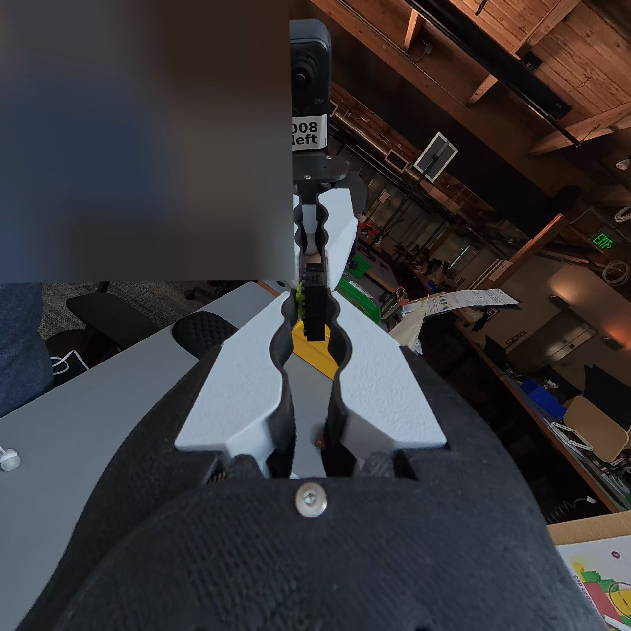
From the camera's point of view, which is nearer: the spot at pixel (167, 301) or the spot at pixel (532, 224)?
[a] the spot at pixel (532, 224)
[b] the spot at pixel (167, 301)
b
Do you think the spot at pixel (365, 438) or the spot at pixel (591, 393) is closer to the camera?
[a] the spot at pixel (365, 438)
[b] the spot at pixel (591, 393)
a
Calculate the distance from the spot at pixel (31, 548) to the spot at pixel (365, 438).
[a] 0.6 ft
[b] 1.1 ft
b
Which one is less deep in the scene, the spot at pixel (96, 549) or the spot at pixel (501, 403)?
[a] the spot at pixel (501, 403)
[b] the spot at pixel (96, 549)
b
